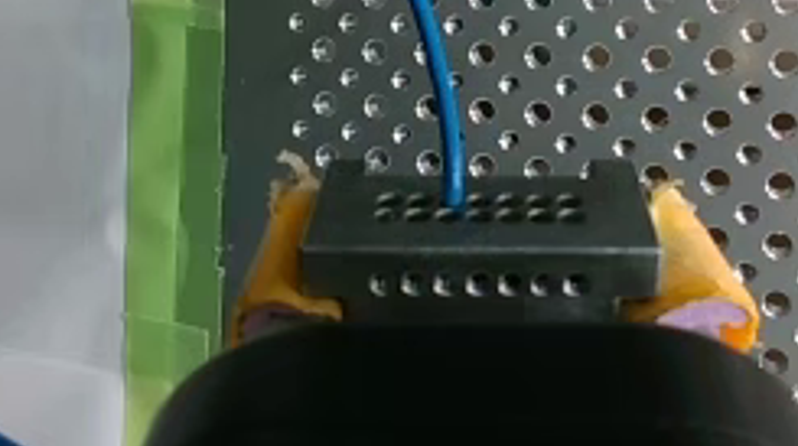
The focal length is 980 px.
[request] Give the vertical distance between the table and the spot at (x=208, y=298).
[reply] roughly 0mm
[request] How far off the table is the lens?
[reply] roughly 328mm
